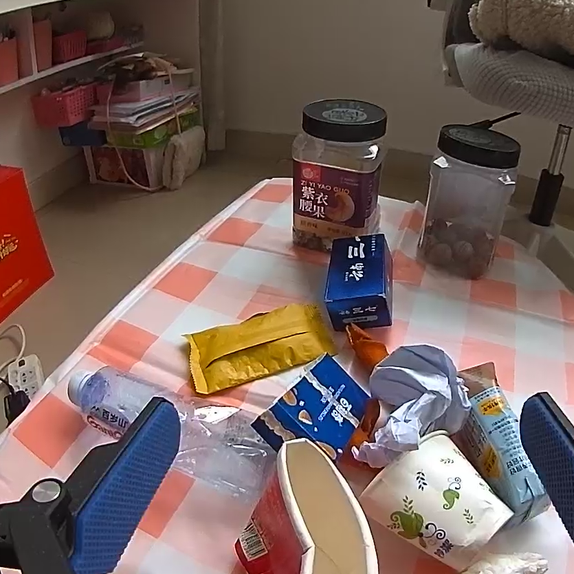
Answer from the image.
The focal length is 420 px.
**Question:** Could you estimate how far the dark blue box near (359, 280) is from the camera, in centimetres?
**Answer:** 40.1

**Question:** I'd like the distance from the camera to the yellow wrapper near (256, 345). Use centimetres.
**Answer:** 36.5

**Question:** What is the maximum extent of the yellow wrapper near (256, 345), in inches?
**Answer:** 5.3

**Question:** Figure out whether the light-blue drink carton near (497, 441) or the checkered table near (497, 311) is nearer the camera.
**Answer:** light-blue drink carton

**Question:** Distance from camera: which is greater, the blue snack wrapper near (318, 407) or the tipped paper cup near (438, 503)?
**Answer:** blue snack wrapper

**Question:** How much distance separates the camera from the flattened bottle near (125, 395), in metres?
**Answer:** 0.271

